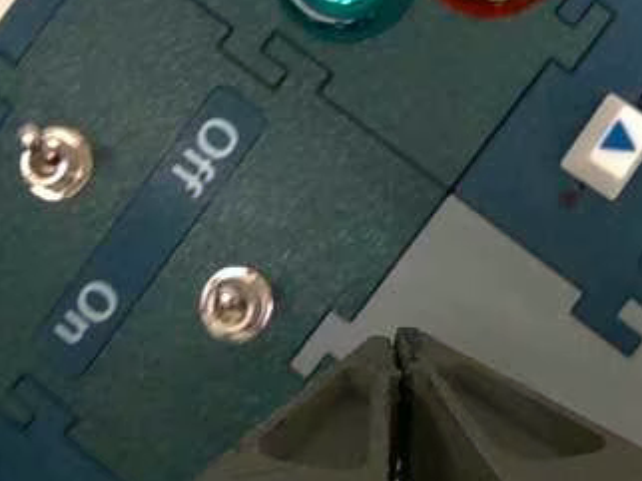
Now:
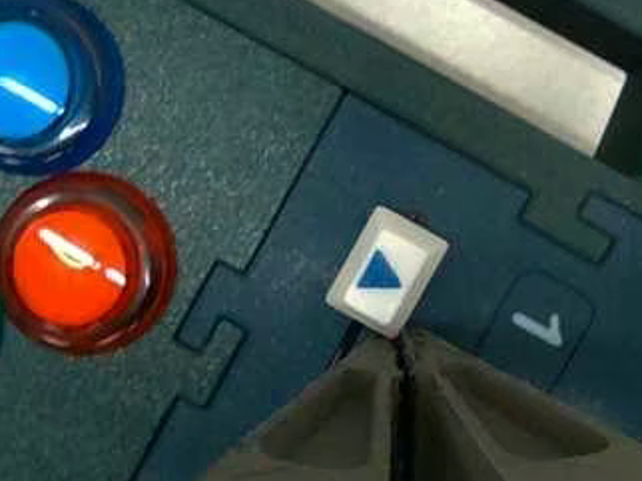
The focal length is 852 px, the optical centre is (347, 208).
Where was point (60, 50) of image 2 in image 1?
out of view
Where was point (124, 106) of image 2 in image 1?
out of view
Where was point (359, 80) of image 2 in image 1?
out of view
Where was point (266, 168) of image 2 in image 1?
out of view
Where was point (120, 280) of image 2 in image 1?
out of view
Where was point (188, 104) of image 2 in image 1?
out of view
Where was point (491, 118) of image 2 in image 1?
out of view
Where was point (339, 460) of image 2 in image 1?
on the gripper
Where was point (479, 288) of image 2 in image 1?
out of view
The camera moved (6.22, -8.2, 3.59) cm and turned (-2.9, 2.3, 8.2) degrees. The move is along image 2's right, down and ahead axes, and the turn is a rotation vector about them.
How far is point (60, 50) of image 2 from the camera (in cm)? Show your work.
In image 1: out of view, so can't triangulate
Depth ≈ 14.2 cm
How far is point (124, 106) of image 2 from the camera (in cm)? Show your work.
In image 1: out of view, so can't triangulate
Depth ≈ 15.0 cm
